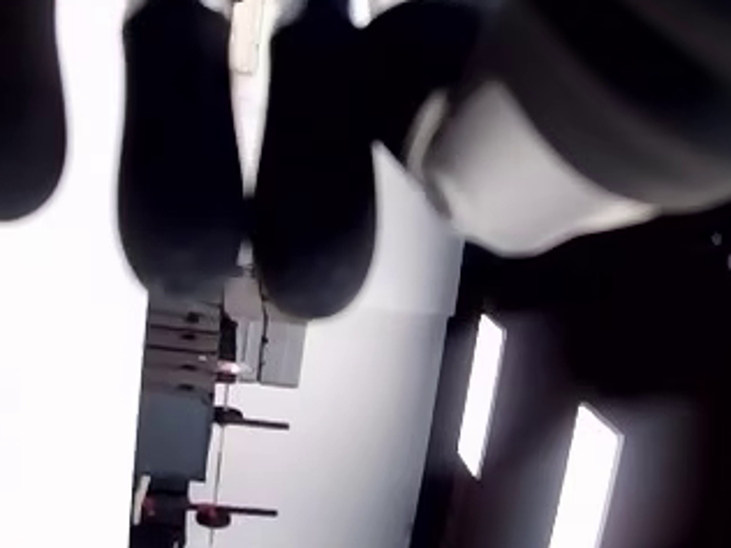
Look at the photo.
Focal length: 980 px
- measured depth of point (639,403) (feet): 10.6
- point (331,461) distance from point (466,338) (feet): 2.6
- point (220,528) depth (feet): 13.7
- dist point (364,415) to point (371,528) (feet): 1.9
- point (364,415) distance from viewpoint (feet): 13.8
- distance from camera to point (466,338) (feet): 13.8
